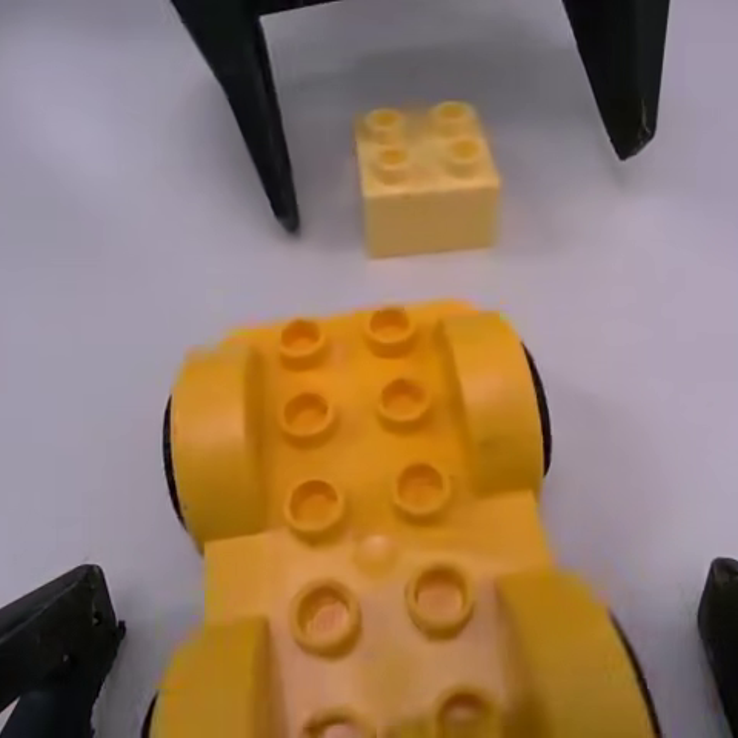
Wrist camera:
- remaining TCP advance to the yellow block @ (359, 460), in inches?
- 0.4 inches.
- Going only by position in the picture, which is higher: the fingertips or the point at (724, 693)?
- The fingertips.
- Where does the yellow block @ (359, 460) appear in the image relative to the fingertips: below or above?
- Above.
